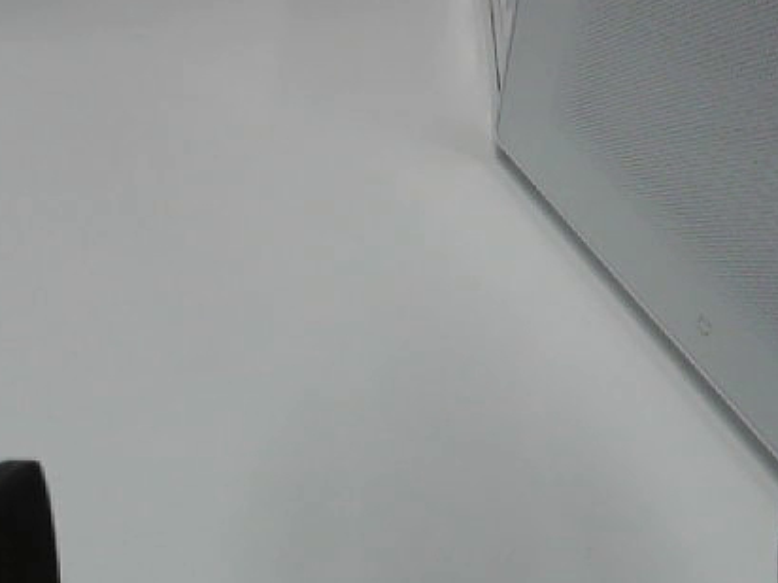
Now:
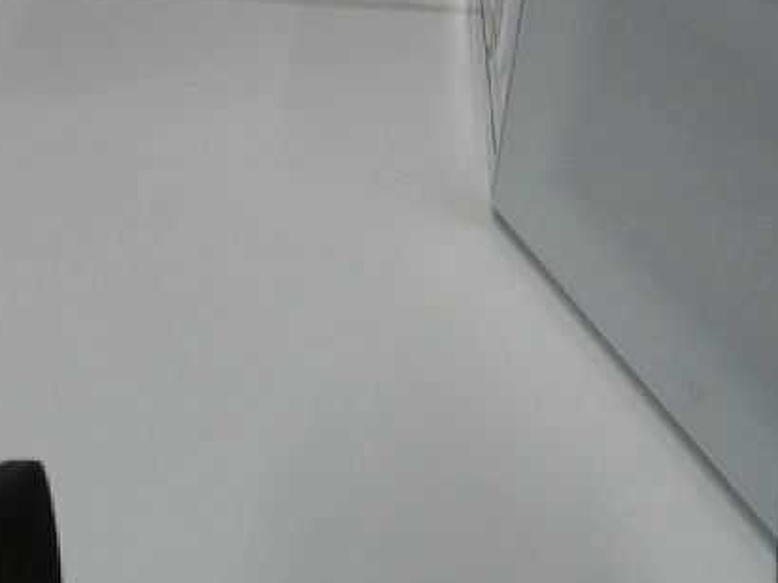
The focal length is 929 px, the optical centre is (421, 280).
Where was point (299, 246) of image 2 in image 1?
[297, 186]
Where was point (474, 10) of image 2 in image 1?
out of view
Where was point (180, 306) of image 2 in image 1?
[175, 247]
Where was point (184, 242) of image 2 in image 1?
[178, 182]
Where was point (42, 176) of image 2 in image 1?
[32, 115]
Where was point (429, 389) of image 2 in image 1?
[431, 331]
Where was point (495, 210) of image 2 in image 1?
[499, 148]
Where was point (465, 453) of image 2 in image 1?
[468, 395]
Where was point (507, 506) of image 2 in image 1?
[511, 448]
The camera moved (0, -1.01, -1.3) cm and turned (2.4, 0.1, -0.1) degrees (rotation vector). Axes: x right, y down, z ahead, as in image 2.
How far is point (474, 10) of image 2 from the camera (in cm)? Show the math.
In image 1: out of view, so can't triangulate
Depth ≈ 68.9 cm
